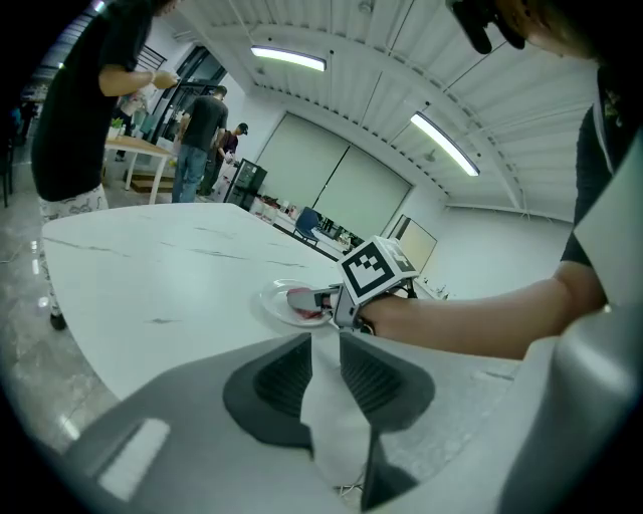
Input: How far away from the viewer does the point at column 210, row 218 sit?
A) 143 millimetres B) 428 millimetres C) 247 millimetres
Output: B)
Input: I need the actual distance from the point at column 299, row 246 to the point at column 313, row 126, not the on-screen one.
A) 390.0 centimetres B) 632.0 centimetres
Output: A)
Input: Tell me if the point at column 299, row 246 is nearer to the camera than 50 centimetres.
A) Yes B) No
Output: B)
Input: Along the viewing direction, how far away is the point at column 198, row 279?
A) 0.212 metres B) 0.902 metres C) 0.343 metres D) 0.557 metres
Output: A)
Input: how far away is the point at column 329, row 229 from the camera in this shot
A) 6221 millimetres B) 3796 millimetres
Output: B)
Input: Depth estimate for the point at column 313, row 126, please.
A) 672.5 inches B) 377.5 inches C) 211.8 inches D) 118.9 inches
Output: D)
